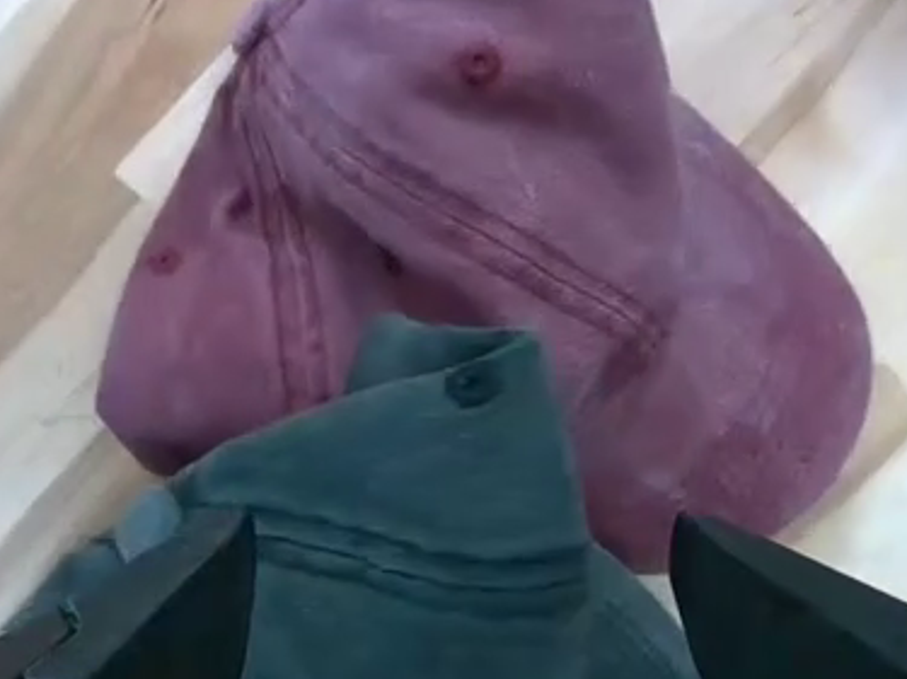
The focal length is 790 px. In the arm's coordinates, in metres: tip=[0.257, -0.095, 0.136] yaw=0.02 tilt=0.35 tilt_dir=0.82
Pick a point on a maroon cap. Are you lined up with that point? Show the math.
Maroon cap: pixel (528, 242)
Going straight down, the gripper lands at: (438, 516)
Offset right in the picture ≈ 0.033 m
Offset up in the picture ≈ 0.051 m
Picture right, in the arm's axes = (cos(yaw), sin(yaw)) = (cos(0.02), sin(0.02)) = (1.000, 0.020)
Picture up, in the arm's axes = (-sin(yaw), cos(yaw)) = (-0.020, 1.000)
Move = offset right × picture right + offset up × picture up = 0.033 × (1.000, 0.020) + 0.051 × (-0.020, 1.000) = (0.032, 0.052) m
Target = tip + move = (0.257, -0.095) + (0.032, 0.052) = (0.289, -0.043) m
Distance to move = √(0.032² + 0.052²) = 0.061 m
Lined up (within 0.02 m)? 0.061 ≥ 0.02, so no
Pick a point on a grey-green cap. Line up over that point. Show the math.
Grey-green cap: pixel (443, 677)
Going straight down, the gripper lands at: (438, 516)
Offset right in the picture ≈ 0.002 m
Offset up in the picture ≈ -0.030 m
Picture right, in the arm's axes = (cos(yaw), sin(yaw)) = (cos(0.02), sin(0.02)) = (1.000, 0.020)
Picture up, in the arm's axes = (-sin(yaw), cos(yaw)) = (-0.020, 1.000)
Move = offset right × picture right + offset up × picture up = 0.002 × (1.000, 0.020) + (-0.030) × (-0.020, 1.000) = (0.003, -0.030) m
Target = tip + move = (0.257, -0.095) + (0.003, -0.030) = (0.260, -0.125) m
Distance to move = √(0.003² + (-0.030)²) = 0.030 m
Already lined up (within 0.02 m)? 0.030 ≥ 0.02, so no
